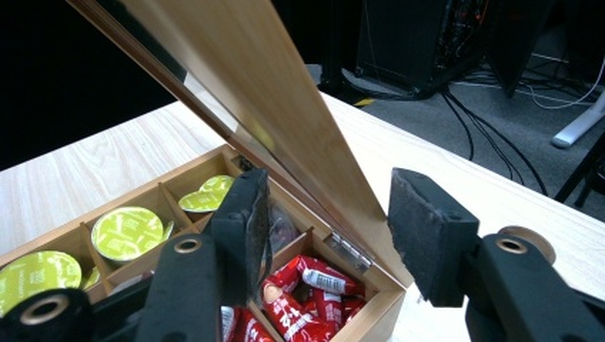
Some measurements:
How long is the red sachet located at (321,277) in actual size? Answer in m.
roughly 0.049 m
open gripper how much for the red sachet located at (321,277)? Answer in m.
roughly 0.016 m
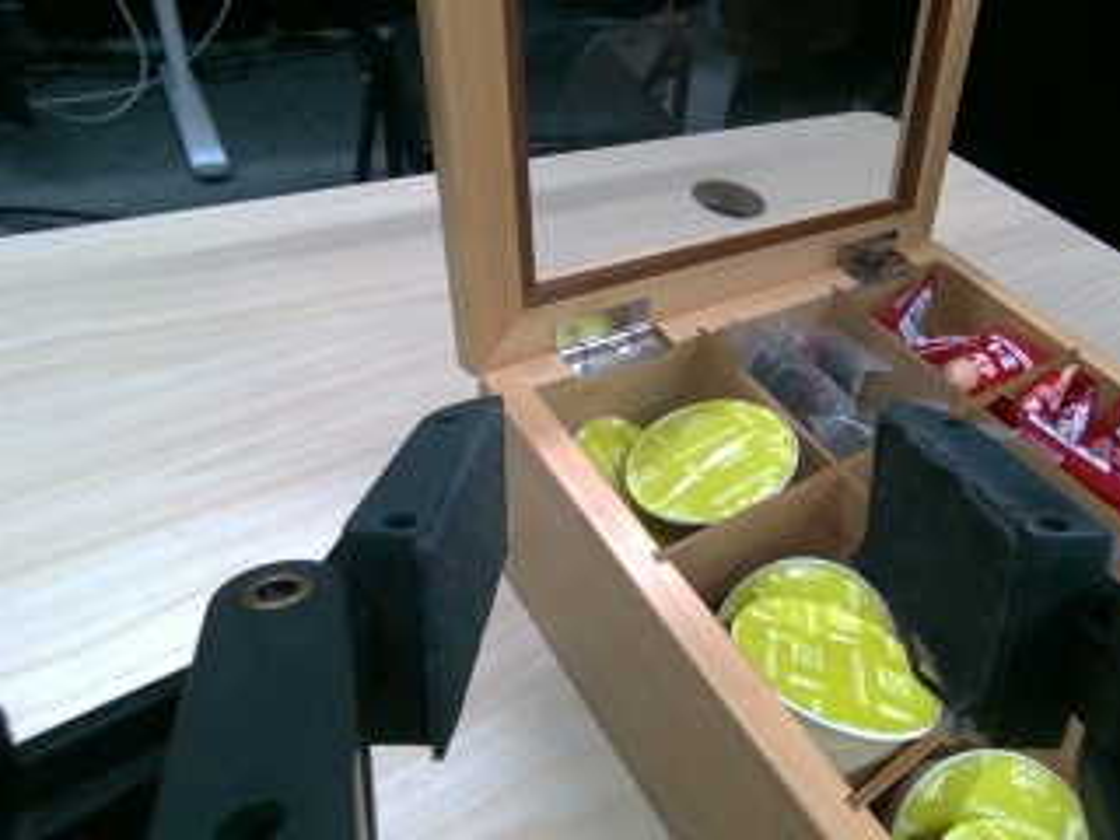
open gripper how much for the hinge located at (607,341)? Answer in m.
roughly 0.019 m
